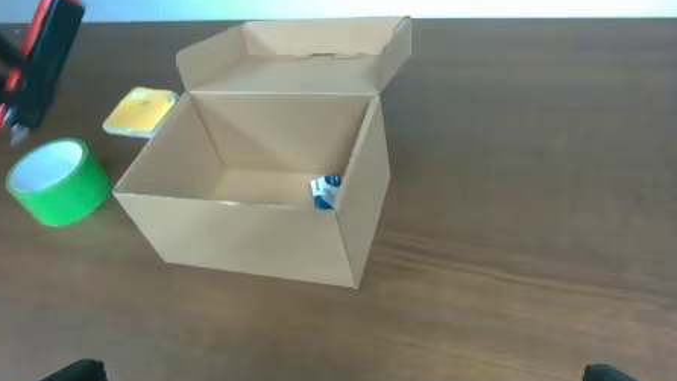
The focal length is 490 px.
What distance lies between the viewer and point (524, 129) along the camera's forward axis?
1.661 ft

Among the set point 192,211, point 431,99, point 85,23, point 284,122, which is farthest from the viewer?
point 85,23

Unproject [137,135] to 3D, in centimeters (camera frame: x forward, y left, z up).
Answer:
(62.1, 25.2, 6.8)

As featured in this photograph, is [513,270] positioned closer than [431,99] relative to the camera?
Yes

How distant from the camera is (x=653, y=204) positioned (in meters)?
0.41

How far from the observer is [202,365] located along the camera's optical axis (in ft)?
1.27

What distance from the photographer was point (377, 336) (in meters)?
0.38

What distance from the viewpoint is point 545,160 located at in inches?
18.58

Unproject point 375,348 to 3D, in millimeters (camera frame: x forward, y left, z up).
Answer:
(371, -29, -120)

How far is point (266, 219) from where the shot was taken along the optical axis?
1.207 ft

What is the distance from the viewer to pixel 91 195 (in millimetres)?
539

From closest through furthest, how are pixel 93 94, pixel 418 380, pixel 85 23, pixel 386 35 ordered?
pixel 418 380 < pixel 386 35 < pixel 93 94 < pixel 85 23

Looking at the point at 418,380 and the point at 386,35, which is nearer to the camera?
the point at 418,380

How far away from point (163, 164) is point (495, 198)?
30.6 cm

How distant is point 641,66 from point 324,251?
0.43m

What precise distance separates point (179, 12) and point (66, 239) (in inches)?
19.20

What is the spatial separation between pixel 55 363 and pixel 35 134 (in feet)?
1.28

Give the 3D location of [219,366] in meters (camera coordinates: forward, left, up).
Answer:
(0.384, 0.094, -0.139)

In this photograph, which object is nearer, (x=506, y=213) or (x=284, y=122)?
(x=506, y=213)

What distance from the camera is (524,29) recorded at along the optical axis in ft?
2.08

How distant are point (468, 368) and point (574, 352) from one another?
0.07 m

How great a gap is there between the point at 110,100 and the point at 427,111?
17.82 inches

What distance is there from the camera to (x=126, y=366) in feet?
1.31
